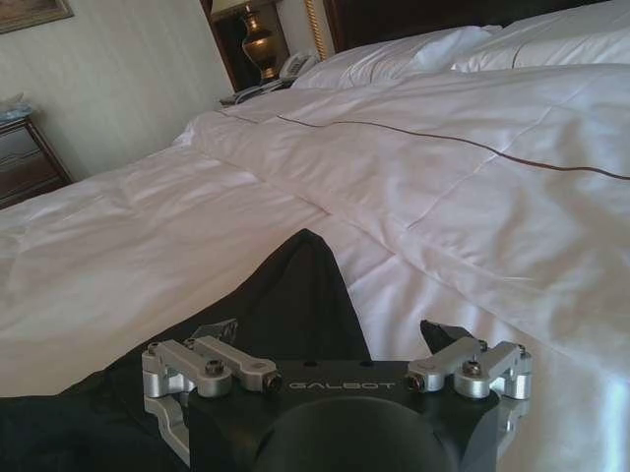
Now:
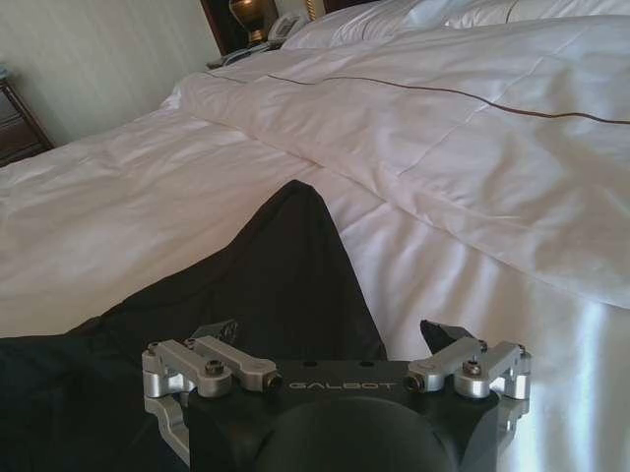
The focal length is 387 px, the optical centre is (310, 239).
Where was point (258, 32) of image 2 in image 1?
[270, 70]
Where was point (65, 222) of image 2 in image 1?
[75, 264]
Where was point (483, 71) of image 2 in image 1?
[491, 119]
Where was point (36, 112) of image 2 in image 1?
[56, 146]
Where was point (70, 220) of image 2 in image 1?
[80, 262]
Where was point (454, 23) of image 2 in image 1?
[460, 66]
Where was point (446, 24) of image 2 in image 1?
[453, 67]
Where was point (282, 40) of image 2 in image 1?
[293, 78]
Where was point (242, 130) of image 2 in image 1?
[252, 171]
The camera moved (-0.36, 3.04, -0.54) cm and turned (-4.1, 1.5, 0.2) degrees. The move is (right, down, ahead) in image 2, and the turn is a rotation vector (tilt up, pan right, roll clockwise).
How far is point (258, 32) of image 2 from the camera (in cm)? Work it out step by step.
Match in image 1: (270, 70)
Lens distortion: small
Corrected for the turn = (270, 70) rotated by (4.1, -1.5, -0.2) degrees = (257, 35)
Shift in y = 35 - 32 = 3 px, too small to triangulate
Estimated depth ~ 228.3 cm
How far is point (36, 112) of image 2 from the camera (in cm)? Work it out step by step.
Match in image 1: (56, 146)
Lens distortion: small
Corrected for the turn = (56, 146) rotated by (4.1, -1.5, -0.2) degrees = (35, 115)
Shift in y = 115 - 112 = 3 px, too small to triangulate
Estimated depth ~ 288.9 cm
